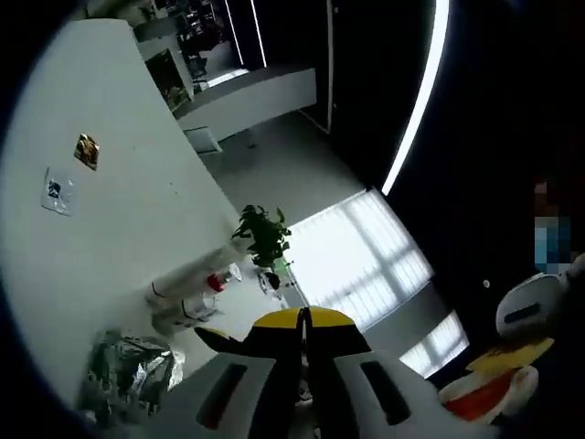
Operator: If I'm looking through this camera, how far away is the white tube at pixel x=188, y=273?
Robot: It's roughly 24.3 cm from the lens.
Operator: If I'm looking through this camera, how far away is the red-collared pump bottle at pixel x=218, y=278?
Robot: It's roughly 29.4 cm from the lens.
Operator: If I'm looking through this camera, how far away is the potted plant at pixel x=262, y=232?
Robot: It's roughly 105.3 cm from the lens.
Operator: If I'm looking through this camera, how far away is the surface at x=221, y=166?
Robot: It's roughly 329.0 cm from the lens.
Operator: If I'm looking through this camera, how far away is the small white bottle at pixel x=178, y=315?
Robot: It's roughly 22.2 cm from the lens.
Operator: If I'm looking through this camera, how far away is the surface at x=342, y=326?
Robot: It's roughly 8.1 cm from the lens.
